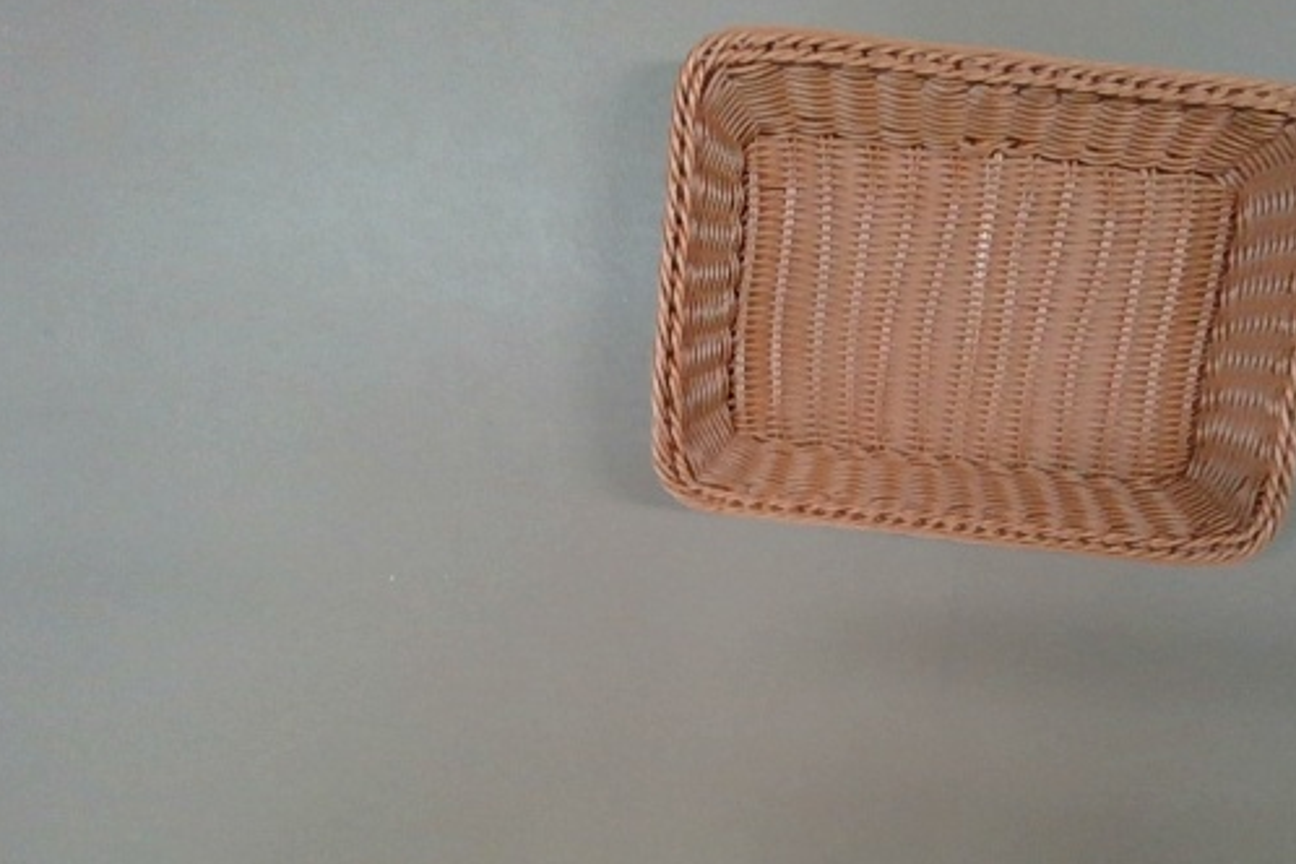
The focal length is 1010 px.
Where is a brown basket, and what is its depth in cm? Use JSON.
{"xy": [1003, 297], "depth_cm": 57.9}
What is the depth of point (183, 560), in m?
0.63
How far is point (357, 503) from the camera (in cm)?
62.2
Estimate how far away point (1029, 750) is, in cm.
64.7
